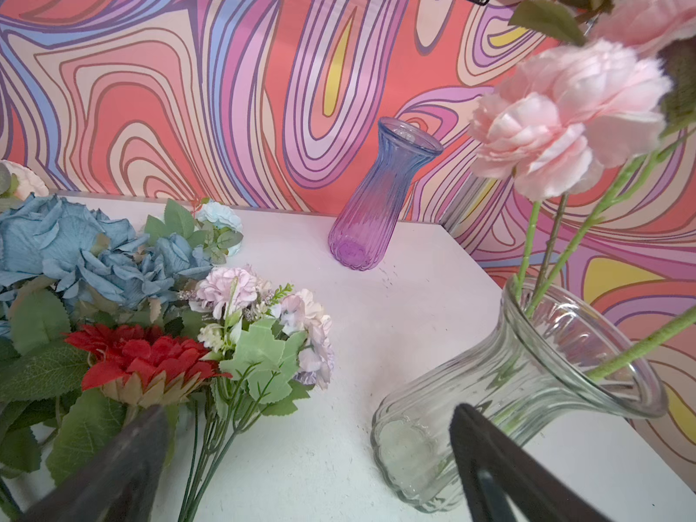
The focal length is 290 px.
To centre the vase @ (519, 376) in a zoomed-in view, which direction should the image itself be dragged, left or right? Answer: left
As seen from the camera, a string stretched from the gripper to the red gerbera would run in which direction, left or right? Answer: left
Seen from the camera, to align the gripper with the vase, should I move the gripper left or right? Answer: right
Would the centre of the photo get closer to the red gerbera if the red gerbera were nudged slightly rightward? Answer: yes
